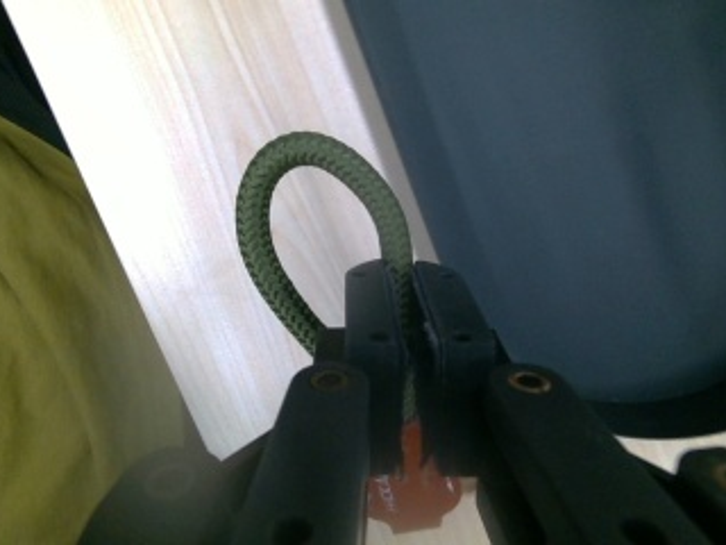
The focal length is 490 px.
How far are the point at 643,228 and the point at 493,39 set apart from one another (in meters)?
0.094

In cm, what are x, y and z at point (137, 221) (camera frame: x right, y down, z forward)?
(-9.8, -2.2, 21.2)

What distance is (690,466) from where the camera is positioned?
58 millimetres

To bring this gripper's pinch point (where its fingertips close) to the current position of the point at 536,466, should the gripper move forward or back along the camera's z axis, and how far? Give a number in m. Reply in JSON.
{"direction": "back", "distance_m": 0.056}

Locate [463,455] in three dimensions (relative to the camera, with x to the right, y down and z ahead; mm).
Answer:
(16, 30, 80)

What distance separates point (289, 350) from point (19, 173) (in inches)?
7.03

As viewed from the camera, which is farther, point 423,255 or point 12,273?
point 12,273

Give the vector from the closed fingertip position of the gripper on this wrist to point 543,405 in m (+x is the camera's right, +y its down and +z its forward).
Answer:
(0.017, 0.011, -0.047)

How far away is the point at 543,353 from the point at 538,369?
5.69 inches

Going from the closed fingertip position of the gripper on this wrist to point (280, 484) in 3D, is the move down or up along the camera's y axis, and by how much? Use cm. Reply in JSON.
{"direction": "down", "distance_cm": 1.6}

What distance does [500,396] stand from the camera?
0.068 metres

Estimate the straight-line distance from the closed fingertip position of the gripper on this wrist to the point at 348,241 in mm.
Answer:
98

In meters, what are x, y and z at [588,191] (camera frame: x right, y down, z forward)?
(0.089, -0.032, 0.195)

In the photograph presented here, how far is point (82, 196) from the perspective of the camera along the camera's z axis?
10.73 inches

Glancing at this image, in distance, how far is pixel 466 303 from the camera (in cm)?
8.9

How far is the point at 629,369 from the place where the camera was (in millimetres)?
206

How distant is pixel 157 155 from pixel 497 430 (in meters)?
0.189

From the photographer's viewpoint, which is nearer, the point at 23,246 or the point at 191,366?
the point at 191,366

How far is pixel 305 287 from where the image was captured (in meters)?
0.213

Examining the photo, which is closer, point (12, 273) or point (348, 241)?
point (348, 241)

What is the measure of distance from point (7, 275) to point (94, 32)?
12.9cm

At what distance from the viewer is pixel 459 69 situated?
191mm

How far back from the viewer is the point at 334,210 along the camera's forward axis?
0.206 meters

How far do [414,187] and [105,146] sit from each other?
0.132 m

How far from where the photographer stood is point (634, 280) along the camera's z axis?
200 mm
